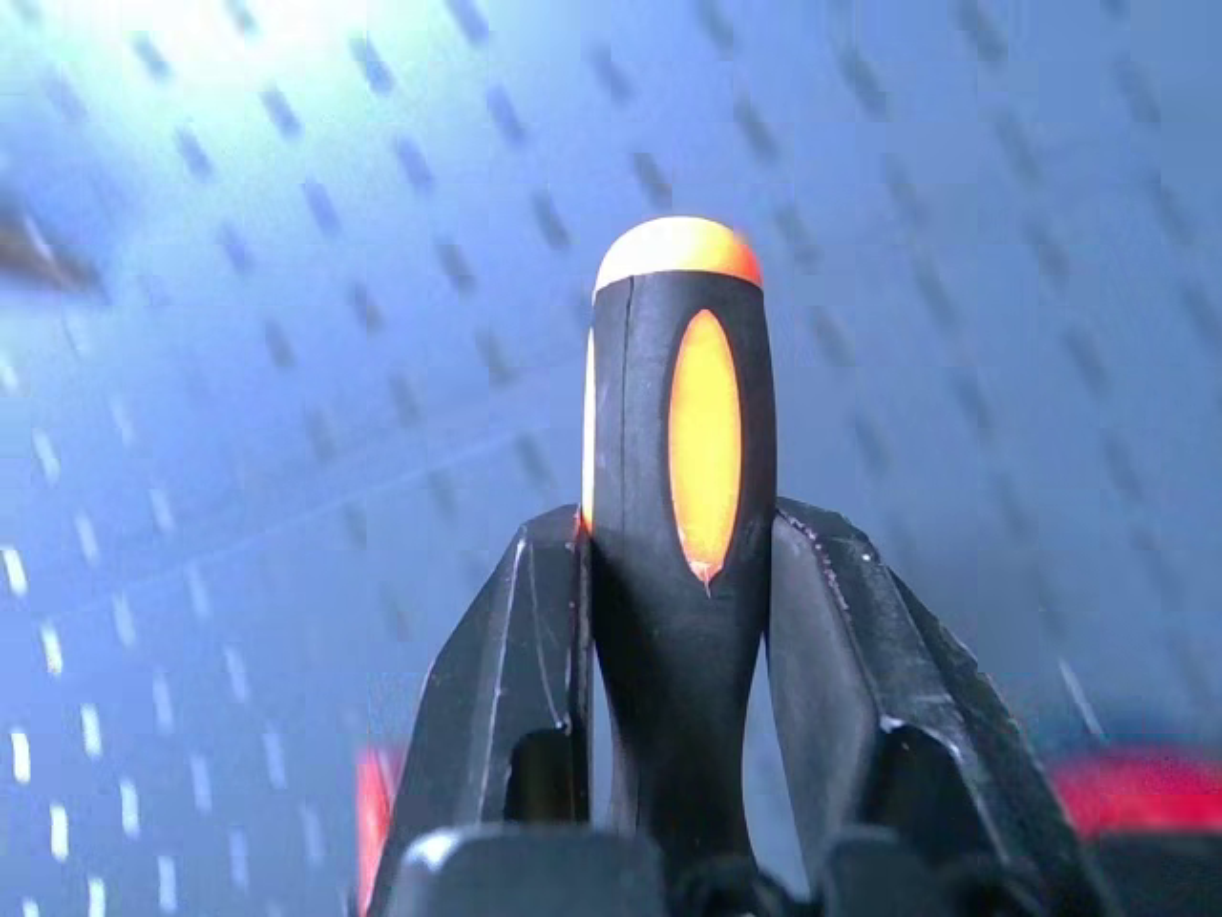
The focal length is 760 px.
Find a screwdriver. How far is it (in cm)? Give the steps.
Pixel: (678, 478)
Edges: (593, 543), (768, 548)
Span in pixels = √((768 − 593)² + (548 − 543)²) = 175 px
Real span ≈ 2.0 cm
Distance = focal length × real span / span in pixels = 760 × 2.0 / 175 = 8.7 cm
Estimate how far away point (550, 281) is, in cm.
17.7
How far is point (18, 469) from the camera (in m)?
0.20
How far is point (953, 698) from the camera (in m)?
0.06
